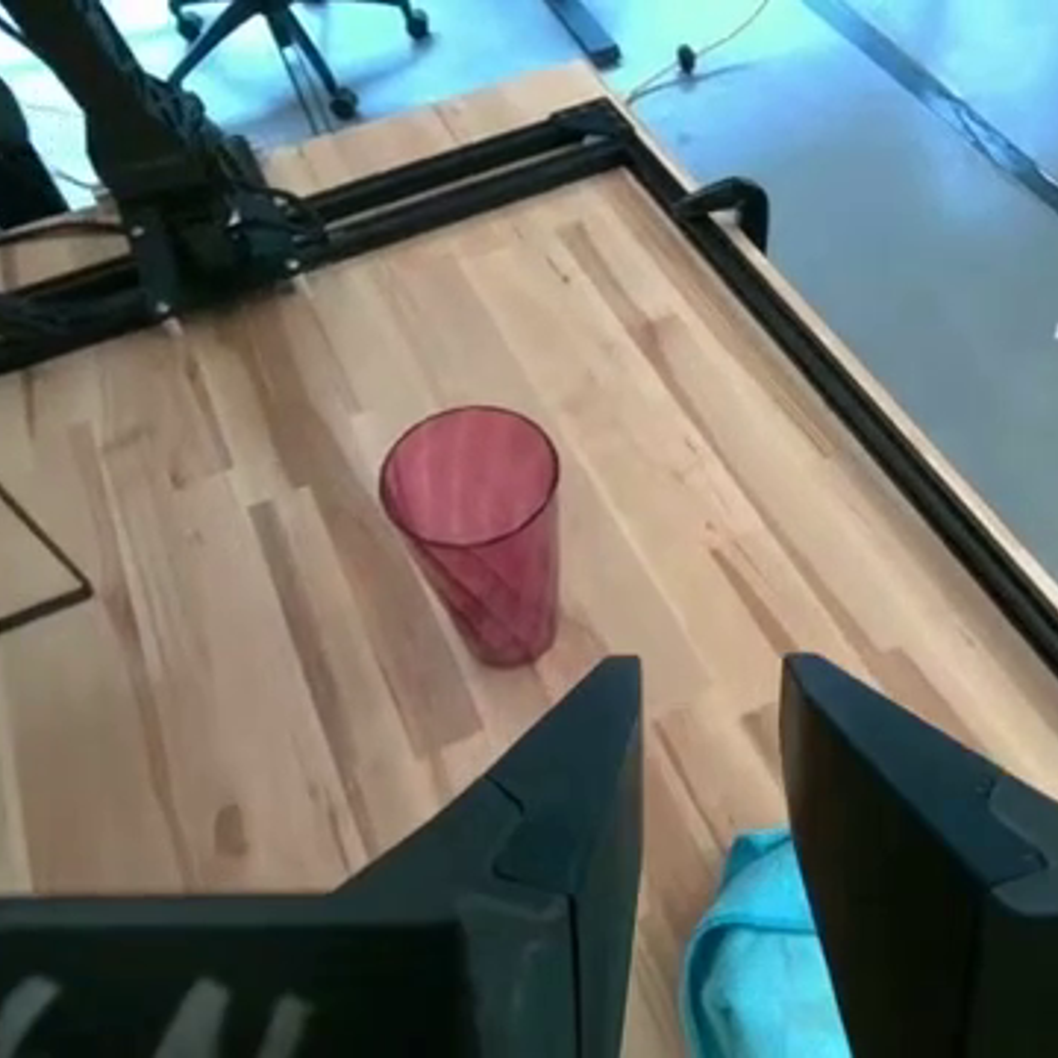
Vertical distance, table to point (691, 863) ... 0 mm
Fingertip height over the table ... 436 mm
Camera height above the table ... 537 mm
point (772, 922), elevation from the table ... 45 mm
